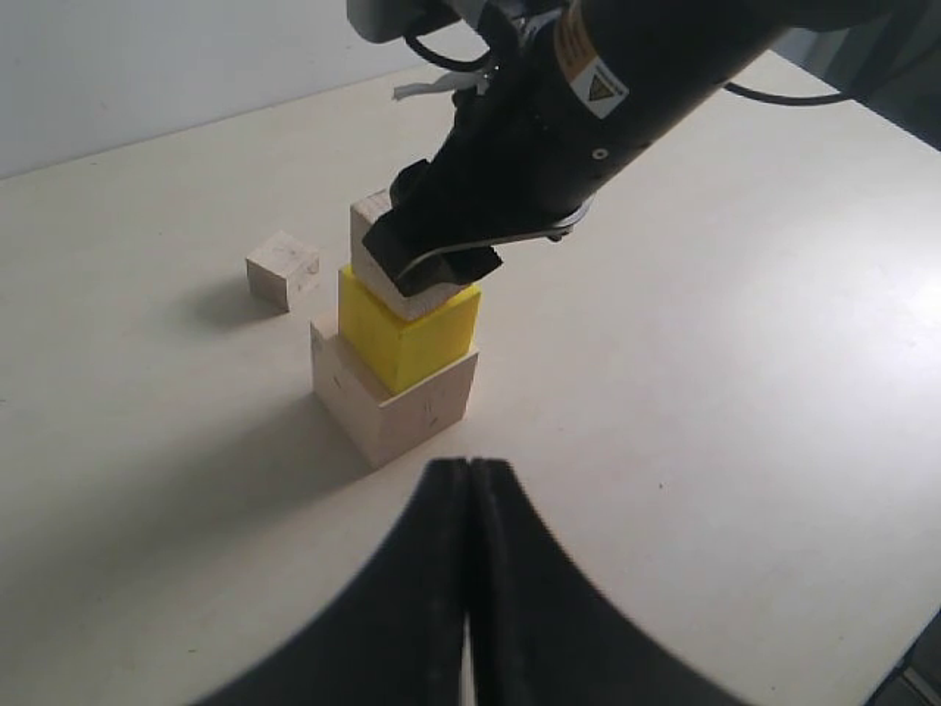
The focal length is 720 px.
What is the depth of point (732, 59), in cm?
25.2
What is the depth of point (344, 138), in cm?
72.7
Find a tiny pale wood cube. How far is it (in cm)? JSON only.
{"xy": [283, 268], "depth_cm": 54.9}
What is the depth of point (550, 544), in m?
0.089
